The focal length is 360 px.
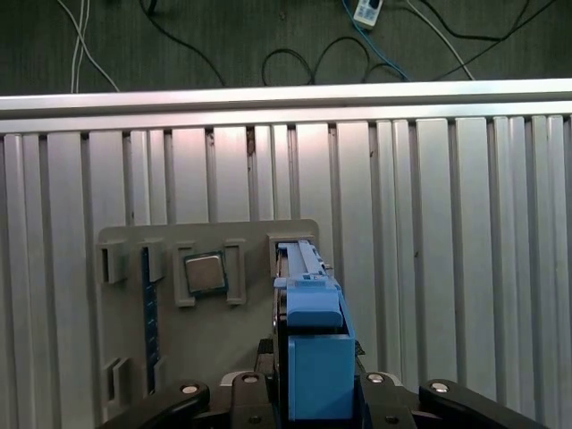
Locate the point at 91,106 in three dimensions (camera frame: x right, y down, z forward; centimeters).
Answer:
(-18.5, -10.8, 33.9)

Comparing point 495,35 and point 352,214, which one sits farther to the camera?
point 495,35

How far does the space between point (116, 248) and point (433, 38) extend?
4.229ft

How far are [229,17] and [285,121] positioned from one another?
3.391 ft

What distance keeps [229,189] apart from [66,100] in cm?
17.8

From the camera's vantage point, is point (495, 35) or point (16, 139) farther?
point (495, 35)

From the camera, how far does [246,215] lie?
0.345m

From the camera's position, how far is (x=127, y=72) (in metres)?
1.172

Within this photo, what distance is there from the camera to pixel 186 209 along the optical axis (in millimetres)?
344

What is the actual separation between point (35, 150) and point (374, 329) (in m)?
0.374

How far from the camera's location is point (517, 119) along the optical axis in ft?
1.162

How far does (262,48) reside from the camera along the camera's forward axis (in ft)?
3.894

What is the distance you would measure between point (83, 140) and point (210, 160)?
126 millimetres

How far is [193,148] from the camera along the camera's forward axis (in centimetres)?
34.4

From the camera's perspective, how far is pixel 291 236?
0.309 m

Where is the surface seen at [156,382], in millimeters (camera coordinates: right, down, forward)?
(-113, 146, 314)

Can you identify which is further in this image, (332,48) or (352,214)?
(332,48)

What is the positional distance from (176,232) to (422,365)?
0.905 feet

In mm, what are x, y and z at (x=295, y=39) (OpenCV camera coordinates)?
(39, -604, 1191)

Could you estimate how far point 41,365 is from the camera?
33.9cm

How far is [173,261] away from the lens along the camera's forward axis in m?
0.325
